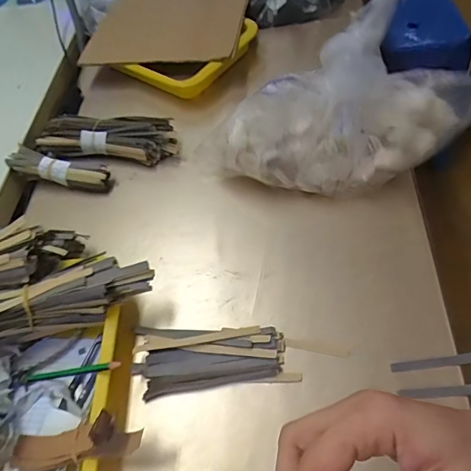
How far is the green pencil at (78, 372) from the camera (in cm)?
42.6
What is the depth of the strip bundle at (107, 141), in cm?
63.0
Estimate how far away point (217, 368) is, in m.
0.434
